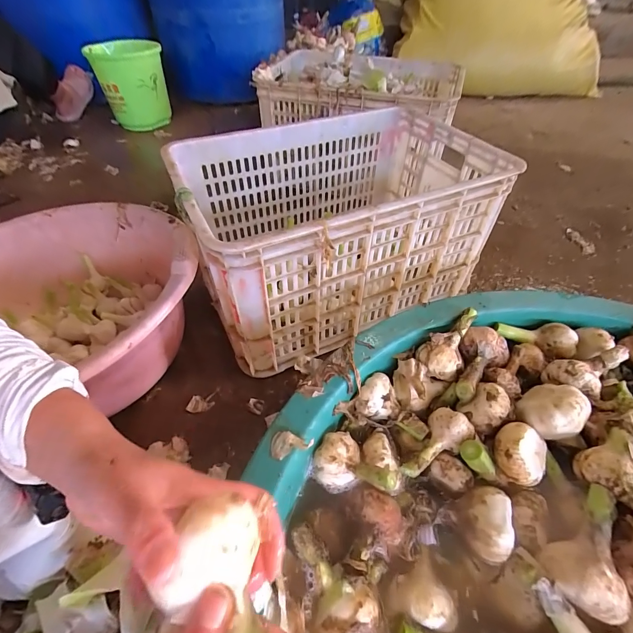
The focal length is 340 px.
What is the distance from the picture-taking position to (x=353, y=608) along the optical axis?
0.270 m

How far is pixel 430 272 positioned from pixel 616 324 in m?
0.289

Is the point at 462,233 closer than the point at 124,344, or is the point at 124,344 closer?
the point at 124,344

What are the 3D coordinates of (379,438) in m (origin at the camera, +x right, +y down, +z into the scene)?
(0.066, 0.127, 0.356)

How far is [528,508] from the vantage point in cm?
31.2

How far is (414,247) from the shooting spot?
0.570 metres

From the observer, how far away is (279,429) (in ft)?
1.091

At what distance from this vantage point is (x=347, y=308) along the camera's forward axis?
60.6 centimetres

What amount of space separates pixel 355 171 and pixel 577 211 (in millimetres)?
720

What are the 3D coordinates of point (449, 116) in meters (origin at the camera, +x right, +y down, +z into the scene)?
(0.325, -0.491, 0.837)

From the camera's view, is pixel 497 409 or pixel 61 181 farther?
pixel 61 181

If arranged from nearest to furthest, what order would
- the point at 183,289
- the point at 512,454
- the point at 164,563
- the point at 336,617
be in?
the point at 164,563 → the point at 336,617 → the point at 512,454 → the point at 183,289

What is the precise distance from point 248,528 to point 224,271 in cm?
32.0

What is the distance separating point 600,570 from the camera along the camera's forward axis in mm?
260

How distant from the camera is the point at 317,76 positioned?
1092 millimetres

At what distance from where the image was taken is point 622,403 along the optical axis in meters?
0.336

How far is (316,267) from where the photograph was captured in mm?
495

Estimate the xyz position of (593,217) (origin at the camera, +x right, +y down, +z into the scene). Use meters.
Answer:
(0.824, -0.293, 1.014)

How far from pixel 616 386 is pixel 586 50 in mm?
2072

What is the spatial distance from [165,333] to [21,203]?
3.480ft

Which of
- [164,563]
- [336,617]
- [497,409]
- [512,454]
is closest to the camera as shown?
[164,563]

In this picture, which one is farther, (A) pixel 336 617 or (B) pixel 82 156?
(B) pixel 82 156

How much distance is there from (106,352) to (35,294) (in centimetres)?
41.4
